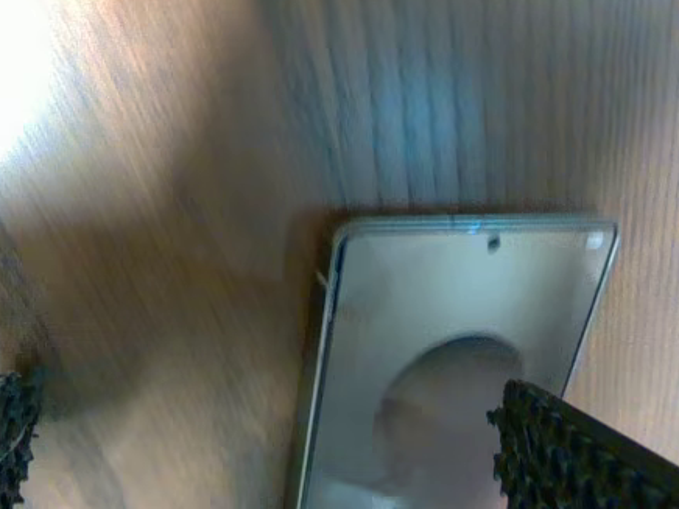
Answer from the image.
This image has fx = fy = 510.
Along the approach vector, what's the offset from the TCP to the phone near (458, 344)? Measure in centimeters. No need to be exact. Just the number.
4
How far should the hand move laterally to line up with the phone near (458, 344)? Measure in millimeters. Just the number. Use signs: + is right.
49
